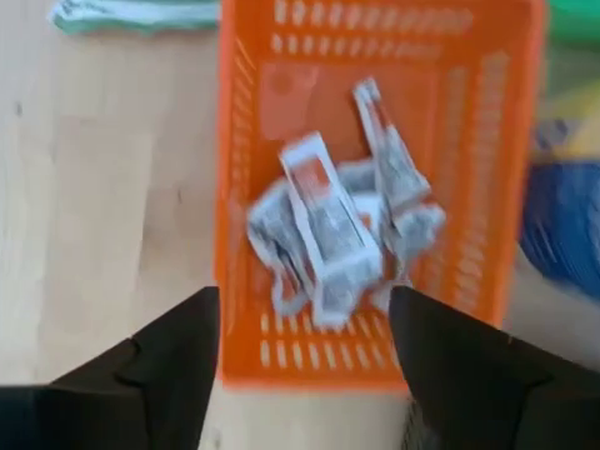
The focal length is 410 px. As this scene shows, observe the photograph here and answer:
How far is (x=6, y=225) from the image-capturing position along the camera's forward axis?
0.19m

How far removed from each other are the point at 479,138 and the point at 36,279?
21.9 cm

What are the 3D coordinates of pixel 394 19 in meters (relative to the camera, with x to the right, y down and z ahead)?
(0.039, -0.087, 0.175)

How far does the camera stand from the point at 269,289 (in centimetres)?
20.5

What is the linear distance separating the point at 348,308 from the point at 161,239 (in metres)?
0.10

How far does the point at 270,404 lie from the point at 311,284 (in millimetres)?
76

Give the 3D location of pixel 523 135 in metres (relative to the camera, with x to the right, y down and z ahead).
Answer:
(0.079, -0.032, 0.151)

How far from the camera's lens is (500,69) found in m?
0.16

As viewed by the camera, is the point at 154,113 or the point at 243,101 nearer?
the point at 243,101

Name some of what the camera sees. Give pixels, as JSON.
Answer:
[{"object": "green-and-white wrapped strip", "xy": [131, 14]}, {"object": "orange tray", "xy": [249, 198]}]

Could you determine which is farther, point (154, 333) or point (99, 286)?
point (99, 286)

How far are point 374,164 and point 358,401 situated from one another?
0.13 metres

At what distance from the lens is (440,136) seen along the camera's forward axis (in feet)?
0.65

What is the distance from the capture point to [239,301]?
0.611 ft

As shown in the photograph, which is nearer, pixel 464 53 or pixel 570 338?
pixel 464 53

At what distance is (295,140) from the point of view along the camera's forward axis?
196mm

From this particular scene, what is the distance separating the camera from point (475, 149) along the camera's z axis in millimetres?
175

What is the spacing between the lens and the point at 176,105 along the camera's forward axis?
18.9 cm
